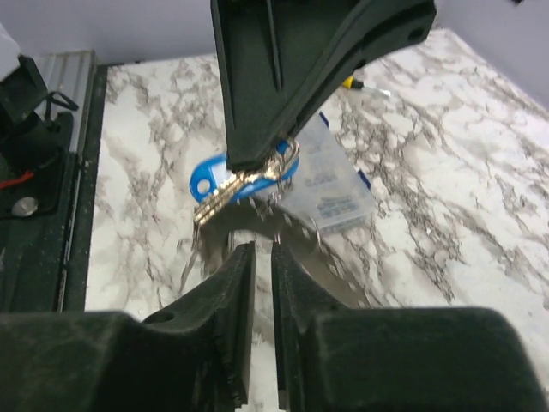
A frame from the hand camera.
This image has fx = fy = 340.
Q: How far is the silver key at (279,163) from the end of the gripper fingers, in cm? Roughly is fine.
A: 4 centimeters
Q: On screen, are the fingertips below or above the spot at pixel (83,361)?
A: above
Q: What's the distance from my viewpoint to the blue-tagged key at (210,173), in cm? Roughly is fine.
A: 14 centimeters
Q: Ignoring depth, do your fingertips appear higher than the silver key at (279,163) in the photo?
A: no
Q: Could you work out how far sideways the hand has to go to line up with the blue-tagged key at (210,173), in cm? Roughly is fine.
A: left 2 centimeters
